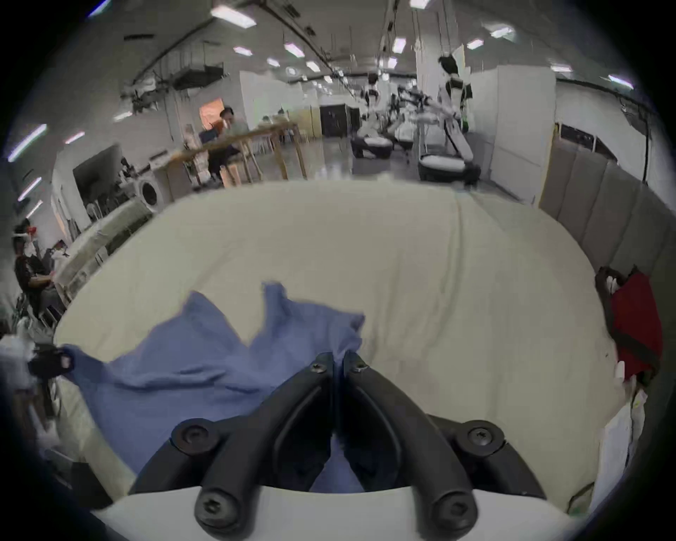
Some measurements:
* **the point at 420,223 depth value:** 45.8 cm
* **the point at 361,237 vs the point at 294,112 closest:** the point at 361,237
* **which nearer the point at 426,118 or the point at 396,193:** the point at 396,193
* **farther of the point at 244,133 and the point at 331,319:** the point at 244,133
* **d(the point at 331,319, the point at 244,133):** 171.2 cm
